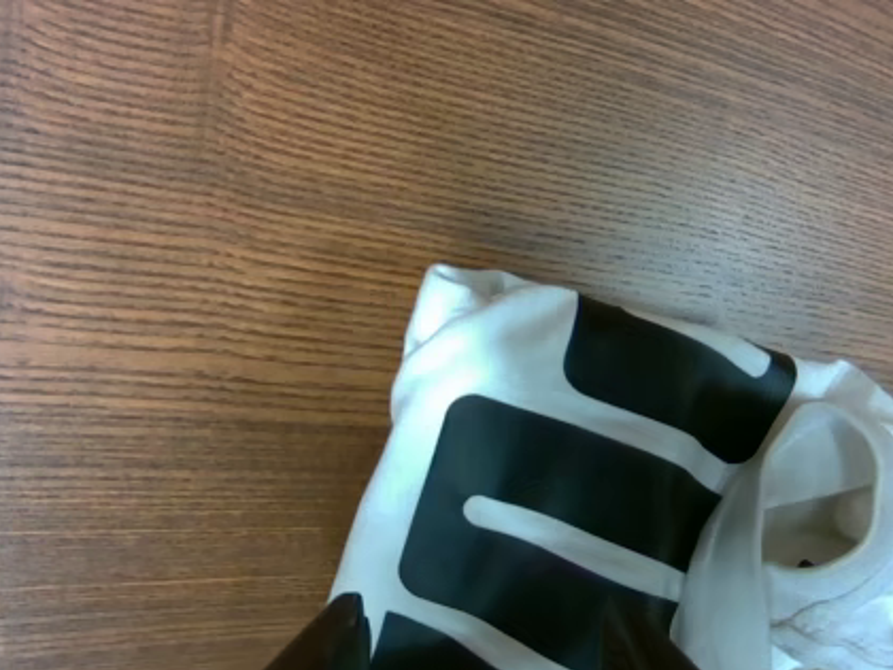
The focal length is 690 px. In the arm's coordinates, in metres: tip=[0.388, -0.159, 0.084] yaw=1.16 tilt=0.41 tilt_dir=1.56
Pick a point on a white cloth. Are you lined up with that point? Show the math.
White cloth: pixel (868, 496)
Going straight down, the gripper lands at: (348, 411)
Error right in the image ≈ 0.113 m
Error up in the image ≈ -0.014 m
Image right, in the arm's axes = (cos(yaw), sin(yaw)) = (cos(1.16), sin(1.16)) = (0.399, 0.917)
Image up, in the arm's axes = (-sin(yaw), cos(yaw)) = (-0.917, 0.399)
Move = error right × image right + error up × image up = 0.113 × (0.399, 0.917) + (-0.014) × (-0.917, 0.399) = (0.058, 0.098) m
New position = tip + move = (0.388, -0.159) + (0.058, 0.098) = (0.446, -0.061) m
Length of the move = √(0.058² + 0.098²) = 0.114 m
Lined up (within 0.02 m)? 0.114 ≥ 0.02, so no
